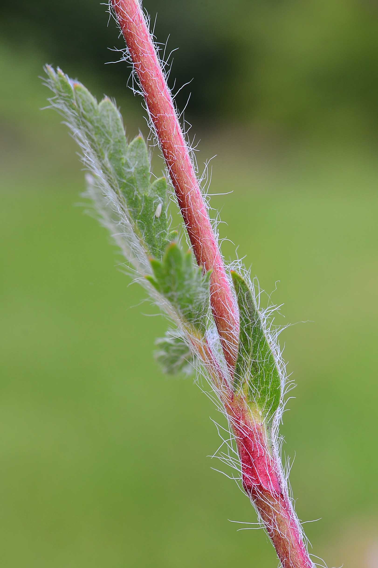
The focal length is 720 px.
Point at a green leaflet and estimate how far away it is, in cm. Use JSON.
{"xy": [117, 159], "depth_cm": 4.8}
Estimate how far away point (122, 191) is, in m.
0.05
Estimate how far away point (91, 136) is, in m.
0.05
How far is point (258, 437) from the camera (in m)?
0.05
